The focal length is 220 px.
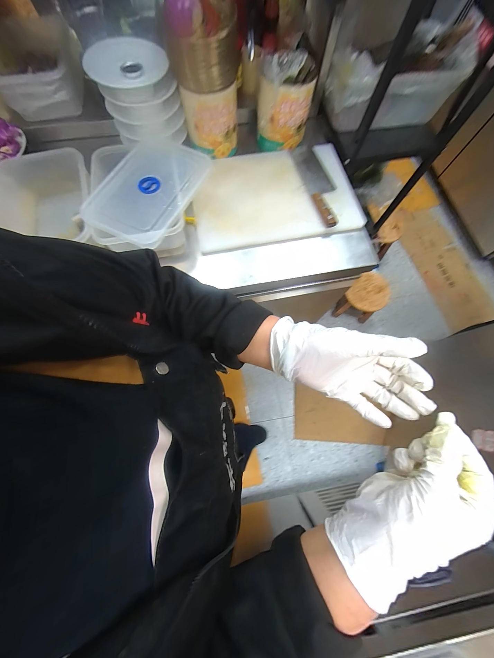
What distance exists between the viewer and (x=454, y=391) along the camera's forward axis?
104.1cm

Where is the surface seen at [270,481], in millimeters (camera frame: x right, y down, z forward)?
(127, 821, 1184)

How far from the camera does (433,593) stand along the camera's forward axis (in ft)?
1.604

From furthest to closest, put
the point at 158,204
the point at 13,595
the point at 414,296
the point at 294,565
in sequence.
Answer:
the point at 414,296 → the point at 158,204 → the point at 294,565 → the point at 13,595

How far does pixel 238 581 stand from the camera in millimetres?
224

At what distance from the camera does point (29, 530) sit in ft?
0.404

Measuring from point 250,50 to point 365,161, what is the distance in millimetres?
473

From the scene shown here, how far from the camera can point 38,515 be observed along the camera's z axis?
127mm

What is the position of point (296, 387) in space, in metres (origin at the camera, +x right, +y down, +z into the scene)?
(0.296, 0.347, 1.315)

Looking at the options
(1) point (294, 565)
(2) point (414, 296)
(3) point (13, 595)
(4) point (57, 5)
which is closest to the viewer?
(3) point (13, 595)

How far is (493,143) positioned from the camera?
1.363m

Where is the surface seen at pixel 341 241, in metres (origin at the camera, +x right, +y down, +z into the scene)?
(0.275, -0.254, 0.640)

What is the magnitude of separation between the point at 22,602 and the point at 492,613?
0.795 m

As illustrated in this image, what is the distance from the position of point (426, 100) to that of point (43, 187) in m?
1.170

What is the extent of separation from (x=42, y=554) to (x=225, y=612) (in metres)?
0.189

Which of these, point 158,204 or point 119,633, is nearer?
point 119,633

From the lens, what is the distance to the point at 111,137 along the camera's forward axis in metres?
0.738

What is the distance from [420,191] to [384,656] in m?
2.279

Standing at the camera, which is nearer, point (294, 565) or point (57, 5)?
point (294, 565)

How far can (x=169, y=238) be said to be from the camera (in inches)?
22.24

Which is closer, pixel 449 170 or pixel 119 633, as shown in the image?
pixel 119 633

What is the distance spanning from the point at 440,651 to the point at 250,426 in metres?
0.882

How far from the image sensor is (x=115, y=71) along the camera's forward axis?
55.5 cm
